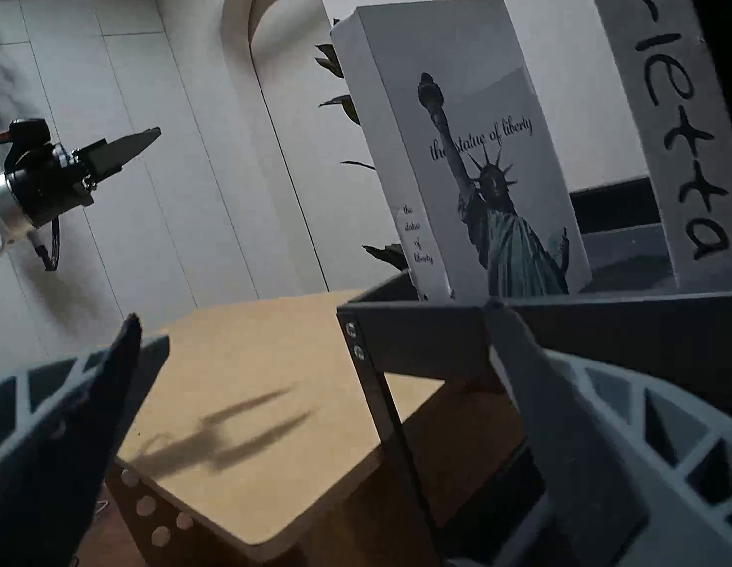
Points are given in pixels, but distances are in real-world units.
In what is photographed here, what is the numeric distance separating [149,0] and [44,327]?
197.2 centimetres

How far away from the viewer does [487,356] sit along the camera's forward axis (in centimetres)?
32.2

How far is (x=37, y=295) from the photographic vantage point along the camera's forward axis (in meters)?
2.077

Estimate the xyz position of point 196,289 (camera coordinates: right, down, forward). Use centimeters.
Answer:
(-94.2, 5.4, 266.3)

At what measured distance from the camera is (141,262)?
245.0 cm

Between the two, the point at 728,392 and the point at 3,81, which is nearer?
the point at 728,392

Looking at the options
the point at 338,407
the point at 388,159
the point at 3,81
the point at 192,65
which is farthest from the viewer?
the point at 192,65

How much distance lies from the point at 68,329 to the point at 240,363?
1.785 meters

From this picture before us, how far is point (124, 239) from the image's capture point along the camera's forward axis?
238.4 centimetres

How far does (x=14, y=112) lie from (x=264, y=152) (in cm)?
128.1

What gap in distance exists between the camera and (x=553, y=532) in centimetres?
51.5

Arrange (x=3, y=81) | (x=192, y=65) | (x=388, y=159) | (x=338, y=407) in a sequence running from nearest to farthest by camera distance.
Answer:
(x=388, y=159) → (x=338, y=407) → (x=3, y=81) → (x=192, y=65)

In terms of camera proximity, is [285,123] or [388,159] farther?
[285,123]

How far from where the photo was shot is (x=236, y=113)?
2.486 m

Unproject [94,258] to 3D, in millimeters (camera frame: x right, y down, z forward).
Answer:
(-1348, -99, 2275)

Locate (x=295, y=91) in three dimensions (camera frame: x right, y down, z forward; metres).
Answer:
(-0.364, -1.003, 2.425)

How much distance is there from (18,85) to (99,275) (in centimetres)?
104.5

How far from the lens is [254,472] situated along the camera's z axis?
47.4cm

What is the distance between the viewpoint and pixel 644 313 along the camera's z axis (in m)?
0.235

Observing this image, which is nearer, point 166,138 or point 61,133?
point 61,133

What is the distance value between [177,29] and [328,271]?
1700 mm

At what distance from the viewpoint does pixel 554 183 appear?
1.382ft

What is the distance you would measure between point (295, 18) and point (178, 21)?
83.1cm
